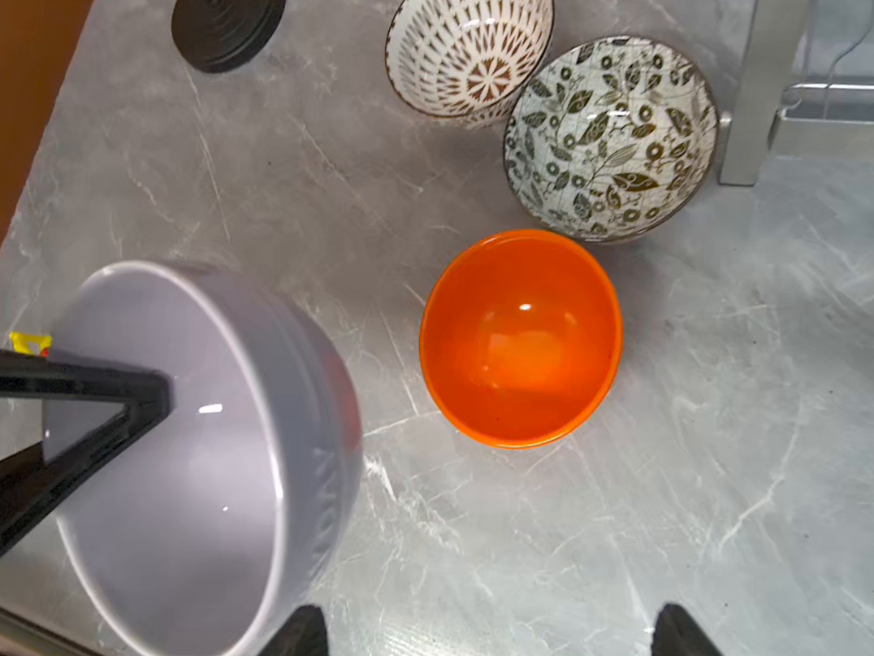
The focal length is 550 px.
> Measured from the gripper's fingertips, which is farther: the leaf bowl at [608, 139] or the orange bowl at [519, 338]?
the leaf bowl
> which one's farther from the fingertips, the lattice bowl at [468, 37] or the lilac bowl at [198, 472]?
the lattice bowl
